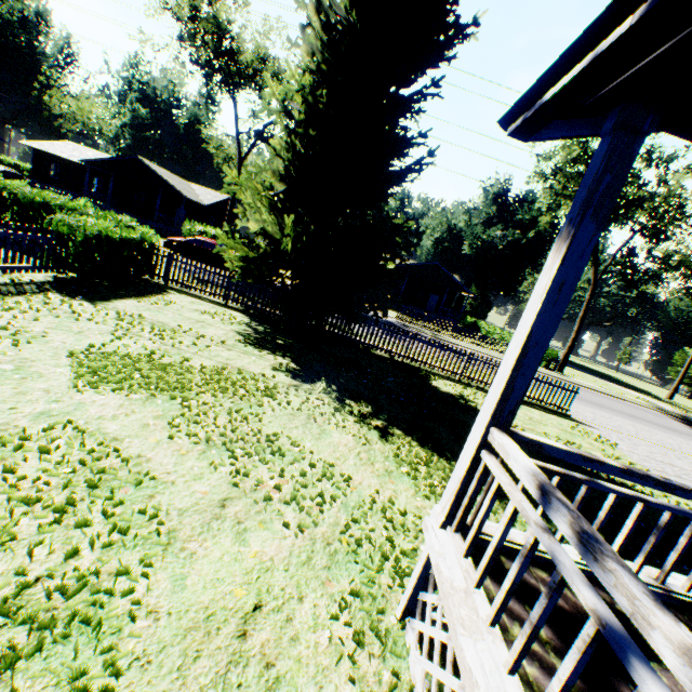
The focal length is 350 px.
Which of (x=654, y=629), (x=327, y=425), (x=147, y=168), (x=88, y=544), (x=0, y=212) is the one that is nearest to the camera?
(x=654, y=629)

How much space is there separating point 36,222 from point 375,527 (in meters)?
15.2

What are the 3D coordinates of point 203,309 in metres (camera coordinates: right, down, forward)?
(-4.92, -1.25, 11.97)

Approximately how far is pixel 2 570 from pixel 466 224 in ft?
204

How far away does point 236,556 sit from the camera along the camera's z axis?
10.9 ft

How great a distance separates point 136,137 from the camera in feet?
261

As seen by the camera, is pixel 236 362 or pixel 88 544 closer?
pixel 88 544

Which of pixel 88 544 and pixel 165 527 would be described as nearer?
pixel 88 544

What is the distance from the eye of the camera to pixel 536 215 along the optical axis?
49.9 meters

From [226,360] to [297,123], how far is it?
717 cm

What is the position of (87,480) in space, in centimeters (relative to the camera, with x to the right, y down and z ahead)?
(-266, 138, 356)

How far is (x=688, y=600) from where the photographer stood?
313 centimetres

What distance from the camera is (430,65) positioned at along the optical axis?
34.0 feet

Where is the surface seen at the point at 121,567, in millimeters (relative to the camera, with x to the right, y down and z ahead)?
(-1864, 1837, 2875)

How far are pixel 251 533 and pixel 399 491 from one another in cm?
243

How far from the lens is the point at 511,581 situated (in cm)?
206

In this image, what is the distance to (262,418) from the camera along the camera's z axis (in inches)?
235

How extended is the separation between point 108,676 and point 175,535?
1.15 meters

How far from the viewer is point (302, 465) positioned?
507cm

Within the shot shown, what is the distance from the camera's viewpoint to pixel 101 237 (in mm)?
10234

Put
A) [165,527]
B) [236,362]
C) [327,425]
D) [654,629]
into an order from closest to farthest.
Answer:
[654,629] < [165,527] < [327,425] < [236,362]

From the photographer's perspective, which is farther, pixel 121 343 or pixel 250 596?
pixel 121 343

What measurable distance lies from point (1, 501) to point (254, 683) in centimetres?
271
